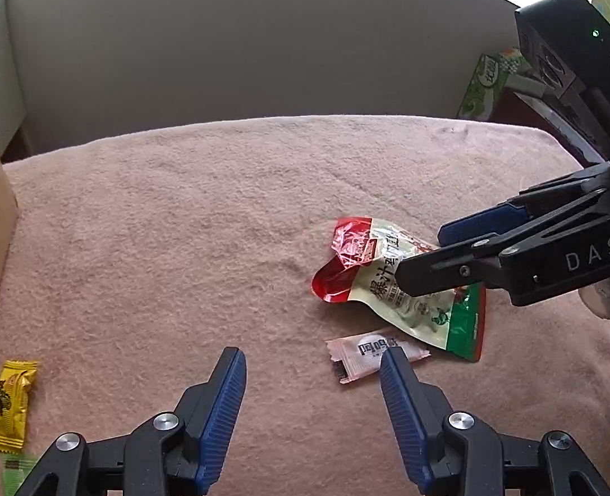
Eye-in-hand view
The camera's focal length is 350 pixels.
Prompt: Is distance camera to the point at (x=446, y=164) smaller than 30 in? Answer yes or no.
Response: Yes

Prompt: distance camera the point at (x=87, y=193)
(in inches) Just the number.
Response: 8.0

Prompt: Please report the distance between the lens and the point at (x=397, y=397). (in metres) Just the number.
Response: 0.085

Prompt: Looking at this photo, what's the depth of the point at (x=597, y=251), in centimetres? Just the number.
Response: 8.9

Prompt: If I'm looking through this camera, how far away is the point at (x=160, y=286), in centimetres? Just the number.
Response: 16.8

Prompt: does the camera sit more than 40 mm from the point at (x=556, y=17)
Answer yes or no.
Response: Yes

